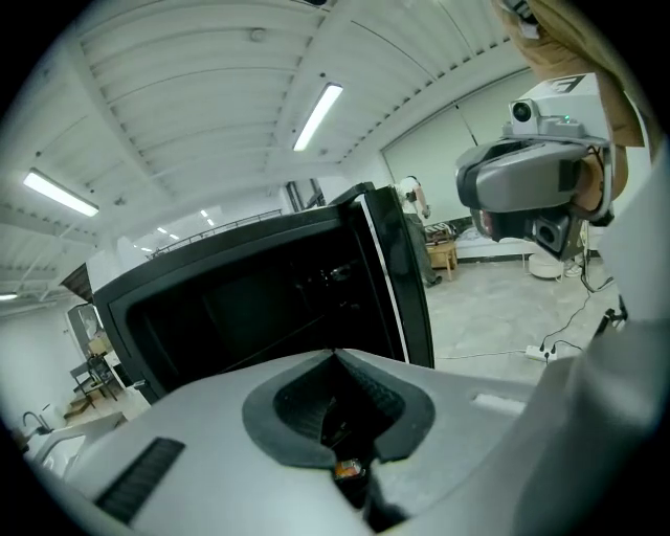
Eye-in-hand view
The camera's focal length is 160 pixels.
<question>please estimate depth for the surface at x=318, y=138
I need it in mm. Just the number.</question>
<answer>2342</answer>
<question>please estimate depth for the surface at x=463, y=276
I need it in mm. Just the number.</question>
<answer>1890</answer>
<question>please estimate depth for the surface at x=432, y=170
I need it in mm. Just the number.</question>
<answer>2218</answer>
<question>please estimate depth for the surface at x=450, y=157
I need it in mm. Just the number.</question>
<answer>1888</answer>
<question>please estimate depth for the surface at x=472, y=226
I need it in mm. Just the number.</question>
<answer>2035</answer>
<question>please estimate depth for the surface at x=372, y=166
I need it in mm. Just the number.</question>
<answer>2977</answer>
